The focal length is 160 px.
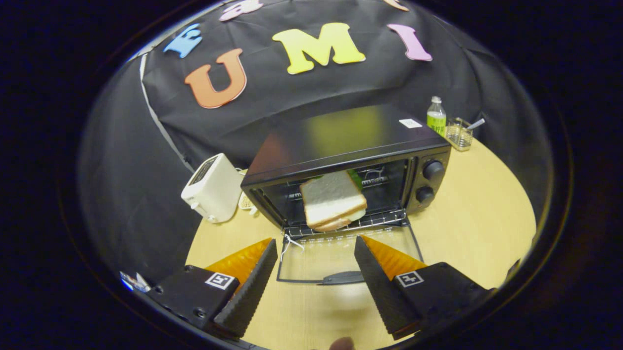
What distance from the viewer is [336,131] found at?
267 mm

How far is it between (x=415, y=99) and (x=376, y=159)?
72.1cm

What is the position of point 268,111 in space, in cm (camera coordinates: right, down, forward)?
(-18.5, -31.3, 62.1)

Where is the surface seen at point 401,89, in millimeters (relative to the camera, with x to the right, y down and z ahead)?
(418, -467, 551)

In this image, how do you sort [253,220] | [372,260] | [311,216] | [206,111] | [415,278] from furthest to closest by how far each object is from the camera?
[206,111] > [253,220] > [311,216] > [372,260] > [415,278]

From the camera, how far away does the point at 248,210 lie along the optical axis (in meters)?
0.465

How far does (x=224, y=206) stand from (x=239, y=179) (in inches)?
5.64

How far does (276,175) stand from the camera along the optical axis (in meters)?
0.207

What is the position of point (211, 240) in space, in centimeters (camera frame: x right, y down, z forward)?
(-33.0, 23.9, 39.8)

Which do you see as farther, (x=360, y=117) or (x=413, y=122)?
(x=360, y=117)

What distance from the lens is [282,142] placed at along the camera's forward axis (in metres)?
0.297

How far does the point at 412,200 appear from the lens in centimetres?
23.8

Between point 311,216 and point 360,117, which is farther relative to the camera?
point 360,117

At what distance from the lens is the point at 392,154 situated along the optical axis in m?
0.174

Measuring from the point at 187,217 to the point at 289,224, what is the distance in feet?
2.405

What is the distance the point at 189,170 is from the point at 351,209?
2.937ft

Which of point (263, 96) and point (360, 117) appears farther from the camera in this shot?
point (263, 96)

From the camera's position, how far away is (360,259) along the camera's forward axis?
119 mm

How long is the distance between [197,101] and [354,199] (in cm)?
81.1

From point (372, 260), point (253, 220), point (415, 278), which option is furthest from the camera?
point (253, 220)

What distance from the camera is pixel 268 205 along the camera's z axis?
0.249 m

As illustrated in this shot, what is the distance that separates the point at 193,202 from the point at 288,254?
332mm

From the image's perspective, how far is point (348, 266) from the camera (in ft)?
0.797
